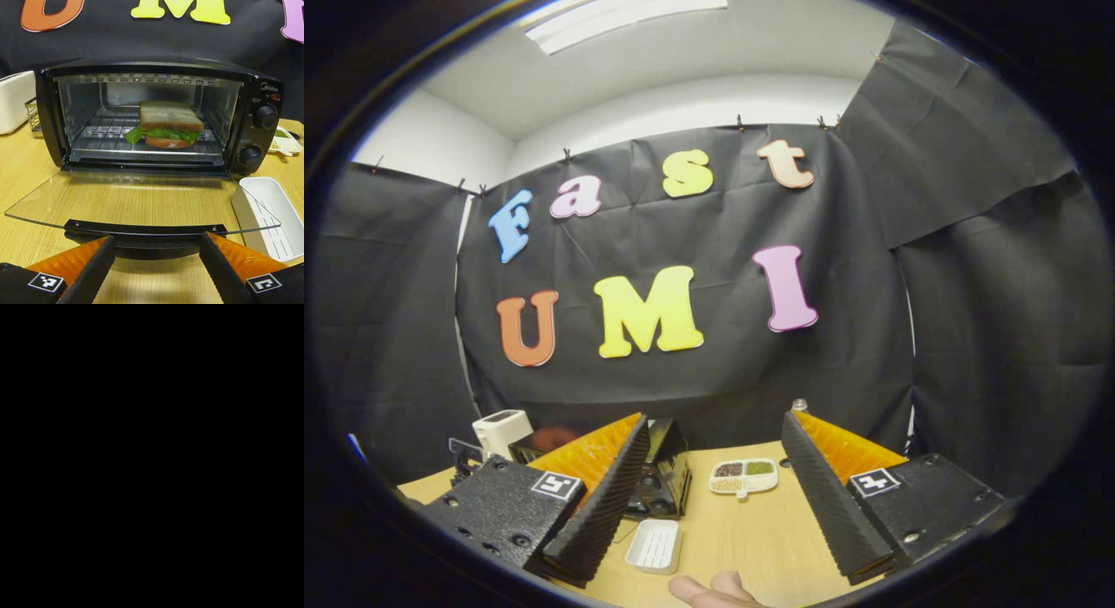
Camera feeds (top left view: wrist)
The sandwich at column 166, row 125 or the spot at pixel column 247, row 236, which one's closer?
=> spot at pixel column 247, row 236
The spot at pixel column 285, row 220 or the handle at column 146, row 229, which one's closer?
=> handle at column 146, row 229
The spot at pixel column 201, row 175 or the spot at pixel column 245, row 31, which one's closer?
=> spot at pixel column 201, row 175
